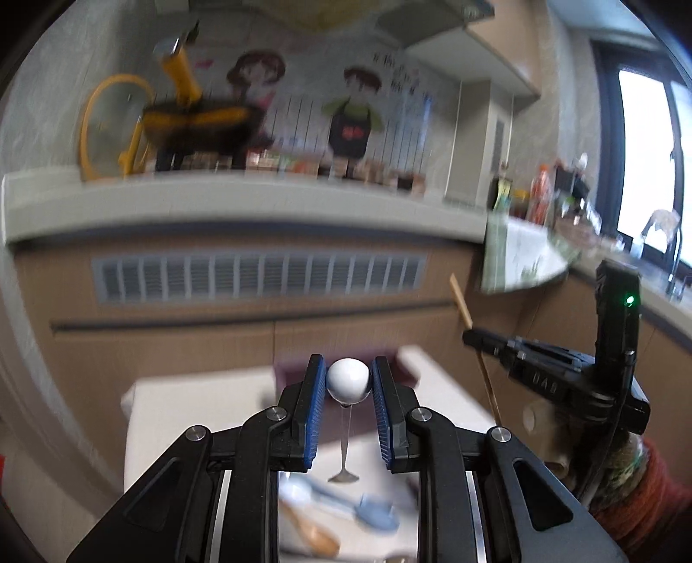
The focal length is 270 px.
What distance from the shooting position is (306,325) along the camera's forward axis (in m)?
0.465

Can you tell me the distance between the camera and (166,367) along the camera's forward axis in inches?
14.71

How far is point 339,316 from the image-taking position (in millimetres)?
492

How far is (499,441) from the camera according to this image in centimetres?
5.9

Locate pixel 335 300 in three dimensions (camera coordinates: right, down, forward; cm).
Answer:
(-1.9, 1.4, 46.6)

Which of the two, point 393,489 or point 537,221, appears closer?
point 393,489

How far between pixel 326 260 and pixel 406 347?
0.302 meters

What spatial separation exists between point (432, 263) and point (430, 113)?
2.870 ft

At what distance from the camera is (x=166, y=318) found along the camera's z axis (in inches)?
13.69

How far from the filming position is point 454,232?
48.7cm

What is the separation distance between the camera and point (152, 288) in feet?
1.042

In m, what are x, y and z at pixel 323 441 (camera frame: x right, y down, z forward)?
(-0.032, 0.203, 0.323)

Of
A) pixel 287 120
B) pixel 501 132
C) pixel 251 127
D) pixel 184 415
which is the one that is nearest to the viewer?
pixel 184 415

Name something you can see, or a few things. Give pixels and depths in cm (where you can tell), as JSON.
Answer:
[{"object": "green cloth", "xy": [519, 260], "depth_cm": 60.2}, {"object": "white tablecloth", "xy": [181, 415], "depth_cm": 32.1}, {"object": "thin metal spoon", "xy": [348, 380], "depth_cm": 11.3}, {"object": "blue spoon", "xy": [374, 512], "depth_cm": 23.4}, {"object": "wooden spoon", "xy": [313, 535]}, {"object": "vent grille", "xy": [259, 278], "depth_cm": 39.0}]

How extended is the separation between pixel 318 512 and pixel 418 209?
1.558 ft

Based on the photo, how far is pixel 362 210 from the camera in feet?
1.274

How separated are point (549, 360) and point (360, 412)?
0.236 meters

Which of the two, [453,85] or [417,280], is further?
[453,85]
